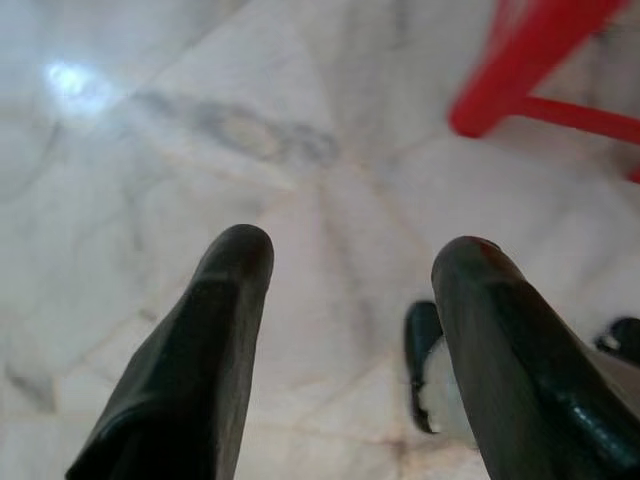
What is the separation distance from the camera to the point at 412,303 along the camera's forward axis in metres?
0.634

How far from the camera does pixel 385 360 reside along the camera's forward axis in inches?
24.80

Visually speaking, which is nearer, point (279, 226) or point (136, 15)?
point (279, 226)

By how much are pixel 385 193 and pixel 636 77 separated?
1.817 ft

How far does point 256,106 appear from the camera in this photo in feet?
2.284

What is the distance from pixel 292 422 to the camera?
0.637 m

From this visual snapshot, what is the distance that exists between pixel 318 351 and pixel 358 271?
142 mm

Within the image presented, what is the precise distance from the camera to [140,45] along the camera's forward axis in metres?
0.758

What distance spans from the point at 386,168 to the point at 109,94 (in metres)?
0.525

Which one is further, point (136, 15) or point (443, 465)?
point (136, 15)

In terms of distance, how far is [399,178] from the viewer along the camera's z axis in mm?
656

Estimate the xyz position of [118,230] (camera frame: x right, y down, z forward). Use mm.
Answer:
(-351, -11, 706)

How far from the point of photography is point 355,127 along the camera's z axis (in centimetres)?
67.2

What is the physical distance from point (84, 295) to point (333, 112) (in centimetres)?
53.6

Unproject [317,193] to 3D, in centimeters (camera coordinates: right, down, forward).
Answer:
(-0.4, -7.2, 66.8)

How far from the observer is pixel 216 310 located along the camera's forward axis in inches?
2.60

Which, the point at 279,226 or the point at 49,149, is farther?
the point at 49,149

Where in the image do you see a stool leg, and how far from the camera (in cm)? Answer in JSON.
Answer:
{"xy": [520, 84], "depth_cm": 49.2}
